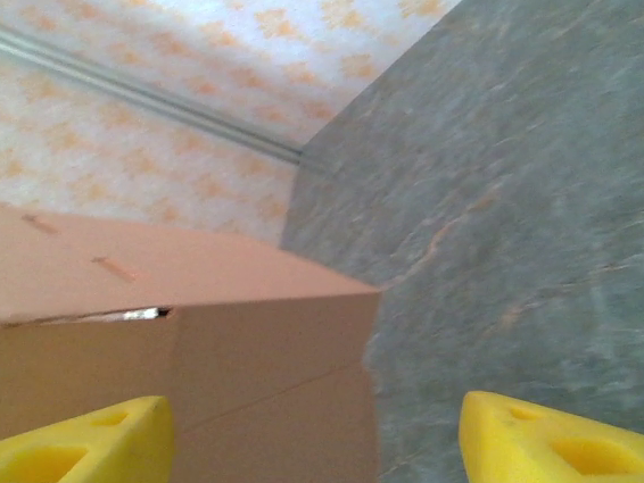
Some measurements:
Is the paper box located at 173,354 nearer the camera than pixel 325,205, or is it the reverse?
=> the paper box located at 173,354
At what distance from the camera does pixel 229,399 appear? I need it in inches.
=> 5.8 inches
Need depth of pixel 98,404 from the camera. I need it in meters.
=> 0.109 meters
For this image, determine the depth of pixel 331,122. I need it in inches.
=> 29.7 inches
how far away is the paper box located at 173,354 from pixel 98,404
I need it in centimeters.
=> 2.2 centimeters
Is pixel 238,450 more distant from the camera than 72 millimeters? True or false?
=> true
